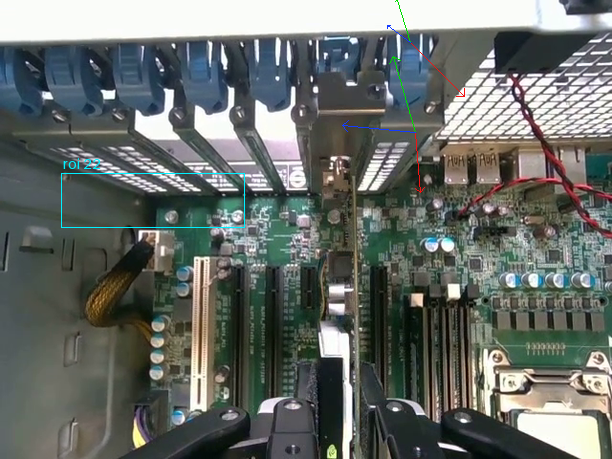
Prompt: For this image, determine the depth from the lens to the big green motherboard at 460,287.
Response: About 22.0 centimeters.

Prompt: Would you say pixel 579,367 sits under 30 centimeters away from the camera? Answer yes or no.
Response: Yes.

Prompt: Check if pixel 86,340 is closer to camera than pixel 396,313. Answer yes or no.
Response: Yes.

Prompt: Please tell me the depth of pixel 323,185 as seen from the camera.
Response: About 19.7 centimeters.

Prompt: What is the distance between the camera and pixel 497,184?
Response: About 21.1 centimeters.

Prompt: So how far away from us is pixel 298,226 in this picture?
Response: About 23.0 centimeters.

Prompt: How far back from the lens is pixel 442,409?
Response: About 21.2 centimeters.

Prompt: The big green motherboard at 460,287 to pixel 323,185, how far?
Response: About 10.2 centimeters.

